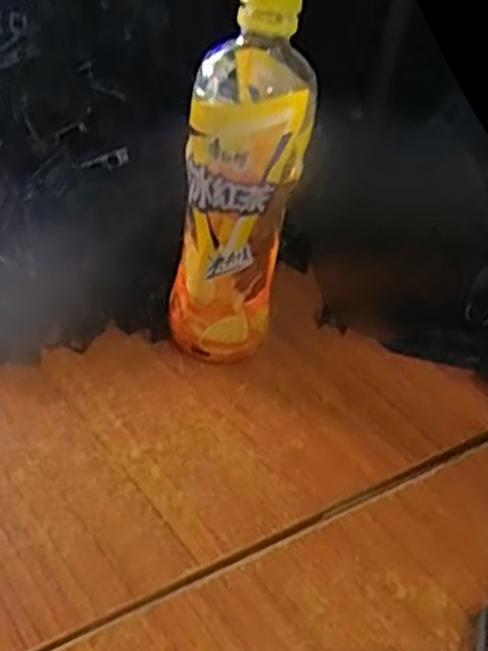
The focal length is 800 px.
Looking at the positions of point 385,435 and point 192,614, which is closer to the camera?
point 192,614

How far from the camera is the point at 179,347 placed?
20.86 inches

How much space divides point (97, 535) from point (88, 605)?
0.141 feet

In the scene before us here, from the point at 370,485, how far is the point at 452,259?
0.729 ft

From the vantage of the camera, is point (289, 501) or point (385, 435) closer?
point (289, 501)

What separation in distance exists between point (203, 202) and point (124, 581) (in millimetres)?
220

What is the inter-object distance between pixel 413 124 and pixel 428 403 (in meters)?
0.256

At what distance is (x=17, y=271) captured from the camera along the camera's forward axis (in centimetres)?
54.0

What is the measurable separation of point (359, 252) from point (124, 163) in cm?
19.1

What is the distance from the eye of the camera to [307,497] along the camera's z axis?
0.443m

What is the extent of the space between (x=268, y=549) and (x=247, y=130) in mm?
223

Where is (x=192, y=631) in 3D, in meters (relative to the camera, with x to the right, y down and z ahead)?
(-0.024, 0.142, 0.359)

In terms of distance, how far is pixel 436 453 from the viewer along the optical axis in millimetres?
491

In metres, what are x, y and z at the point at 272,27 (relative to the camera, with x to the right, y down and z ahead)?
(0.014, -0.156, 0.446)

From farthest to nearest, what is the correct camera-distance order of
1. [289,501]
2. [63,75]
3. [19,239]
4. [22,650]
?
[63,75], [19,239], [289,501], [22,650]

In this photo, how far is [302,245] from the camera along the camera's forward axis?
652 mm

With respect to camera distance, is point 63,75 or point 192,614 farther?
point 63,75

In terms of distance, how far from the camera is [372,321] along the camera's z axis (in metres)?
0.598

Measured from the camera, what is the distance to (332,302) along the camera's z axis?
60.8 centimetres

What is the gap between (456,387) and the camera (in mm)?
550

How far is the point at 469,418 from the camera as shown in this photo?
1.715 ft

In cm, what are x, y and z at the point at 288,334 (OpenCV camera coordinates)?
(3.1, 0.7, 56.8)

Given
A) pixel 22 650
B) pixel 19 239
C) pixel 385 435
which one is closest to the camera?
pixel 22 650
